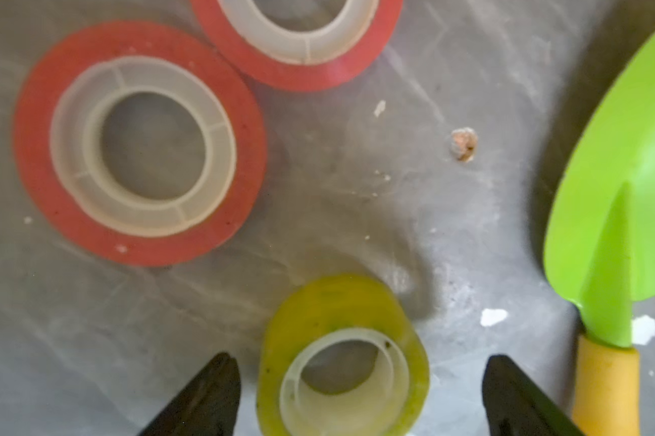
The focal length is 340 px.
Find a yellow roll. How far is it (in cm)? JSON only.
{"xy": [324, 432], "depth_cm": 9.4}
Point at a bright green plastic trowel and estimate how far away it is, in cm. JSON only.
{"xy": [651, 177], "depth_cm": 11.6}
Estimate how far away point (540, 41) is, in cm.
10.4
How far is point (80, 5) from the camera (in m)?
0.079
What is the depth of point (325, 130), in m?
0.096
